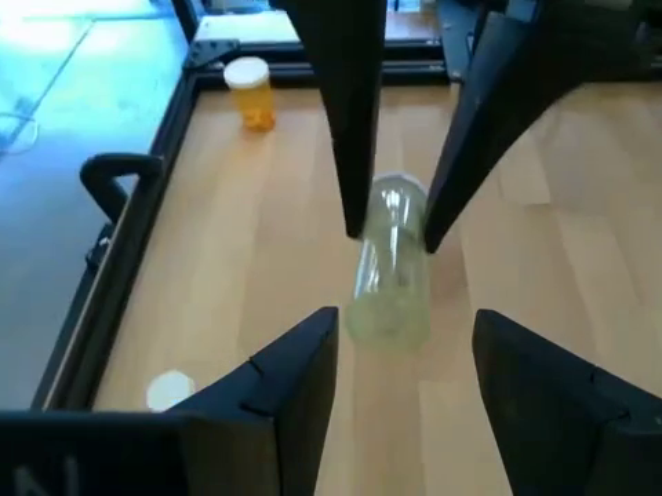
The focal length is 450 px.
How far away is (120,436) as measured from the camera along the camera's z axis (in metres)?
0.036

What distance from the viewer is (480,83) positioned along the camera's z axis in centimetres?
13.2

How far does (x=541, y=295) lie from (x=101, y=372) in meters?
0.359

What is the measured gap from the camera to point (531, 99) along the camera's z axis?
125 millimetres

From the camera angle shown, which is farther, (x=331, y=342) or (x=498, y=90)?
(x=498, y=90)

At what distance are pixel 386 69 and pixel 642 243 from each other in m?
0.340

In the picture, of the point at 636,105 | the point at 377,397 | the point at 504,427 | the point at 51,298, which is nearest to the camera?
the point at 504,427

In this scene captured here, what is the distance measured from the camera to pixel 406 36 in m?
0.563

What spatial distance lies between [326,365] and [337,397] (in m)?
0.259

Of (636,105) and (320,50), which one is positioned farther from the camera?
(636,105)

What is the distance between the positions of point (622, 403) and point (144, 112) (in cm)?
219.7

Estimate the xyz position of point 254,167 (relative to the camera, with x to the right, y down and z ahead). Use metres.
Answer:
(-0.081, -0.086, 0.489)

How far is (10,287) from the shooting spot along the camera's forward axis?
4.866 feet

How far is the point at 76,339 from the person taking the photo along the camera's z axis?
36.3cm

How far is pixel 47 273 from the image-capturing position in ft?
4.924

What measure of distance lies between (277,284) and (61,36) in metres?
2.763

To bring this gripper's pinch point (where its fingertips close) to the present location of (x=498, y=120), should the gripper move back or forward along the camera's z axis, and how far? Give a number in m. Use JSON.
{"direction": "forward", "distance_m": 0.024}

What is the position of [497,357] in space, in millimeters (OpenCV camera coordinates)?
(33, 22, 87)

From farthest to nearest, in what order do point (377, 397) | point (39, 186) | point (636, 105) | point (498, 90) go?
point (39, 186) > point (636, 105) > point (377, 397) > point (498, 90)

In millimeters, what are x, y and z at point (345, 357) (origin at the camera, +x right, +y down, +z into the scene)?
(12, 85, 347)

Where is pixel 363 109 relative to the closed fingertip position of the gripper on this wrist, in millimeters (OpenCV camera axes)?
(-9, -64, 31)

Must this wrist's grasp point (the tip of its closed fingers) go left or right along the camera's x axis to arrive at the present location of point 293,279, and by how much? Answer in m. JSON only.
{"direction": "left", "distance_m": 0.052}

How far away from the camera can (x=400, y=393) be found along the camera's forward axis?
32.6cm

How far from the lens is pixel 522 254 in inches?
15.05

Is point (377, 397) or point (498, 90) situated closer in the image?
point (498, 90)

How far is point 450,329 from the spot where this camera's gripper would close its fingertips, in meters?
0.256

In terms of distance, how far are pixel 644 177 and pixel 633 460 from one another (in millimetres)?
472
